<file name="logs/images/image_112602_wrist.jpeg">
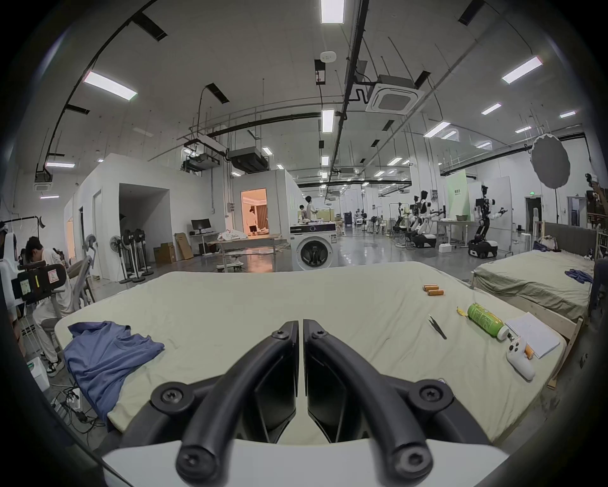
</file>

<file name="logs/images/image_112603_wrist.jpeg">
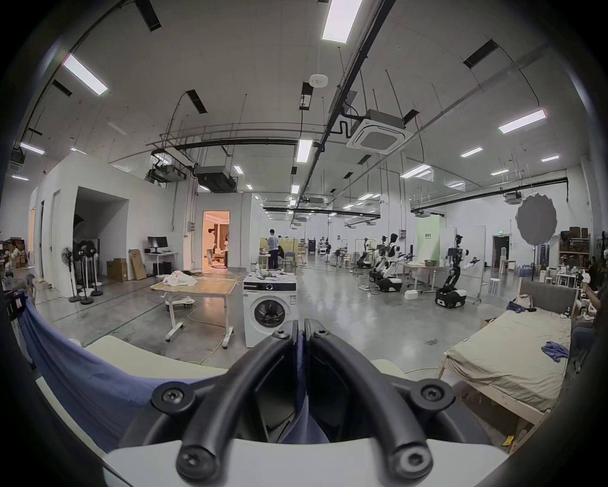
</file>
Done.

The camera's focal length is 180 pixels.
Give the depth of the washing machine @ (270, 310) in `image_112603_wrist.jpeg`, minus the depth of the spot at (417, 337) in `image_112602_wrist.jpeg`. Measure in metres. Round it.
1.6 m
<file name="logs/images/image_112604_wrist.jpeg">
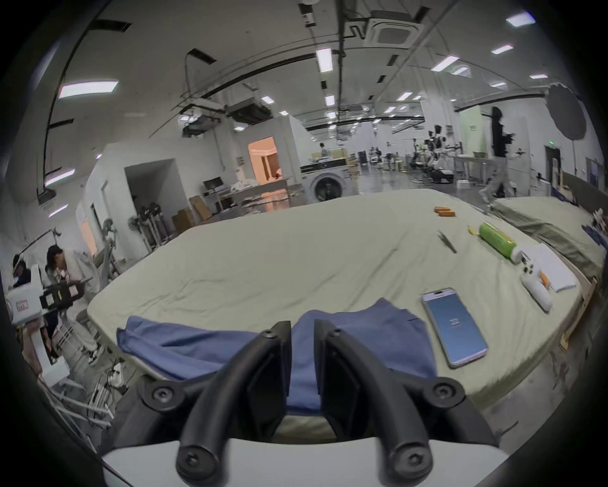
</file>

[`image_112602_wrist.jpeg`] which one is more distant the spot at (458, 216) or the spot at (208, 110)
the spot at (208, 110)
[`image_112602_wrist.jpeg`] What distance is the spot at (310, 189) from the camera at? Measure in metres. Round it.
about 8.2 m
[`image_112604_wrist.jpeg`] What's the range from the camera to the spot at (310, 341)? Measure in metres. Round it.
about 0.3 m
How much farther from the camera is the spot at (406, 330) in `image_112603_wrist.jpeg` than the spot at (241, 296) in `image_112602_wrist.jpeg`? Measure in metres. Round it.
1.4 m
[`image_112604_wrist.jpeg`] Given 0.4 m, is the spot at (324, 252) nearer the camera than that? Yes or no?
no
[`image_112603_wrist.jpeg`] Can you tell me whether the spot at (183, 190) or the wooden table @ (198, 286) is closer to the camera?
the wooden table @ (198, 286)
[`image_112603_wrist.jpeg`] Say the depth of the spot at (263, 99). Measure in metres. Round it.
about 4.1 m
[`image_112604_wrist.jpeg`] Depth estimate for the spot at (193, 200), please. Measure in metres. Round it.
about 5.1 m
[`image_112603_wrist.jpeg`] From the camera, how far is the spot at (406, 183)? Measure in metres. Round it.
about 6.5 m
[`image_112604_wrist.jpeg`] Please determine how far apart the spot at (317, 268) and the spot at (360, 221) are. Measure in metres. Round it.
about 0.3 m
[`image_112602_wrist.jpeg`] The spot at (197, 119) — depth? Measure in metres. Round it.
about 5.1 m
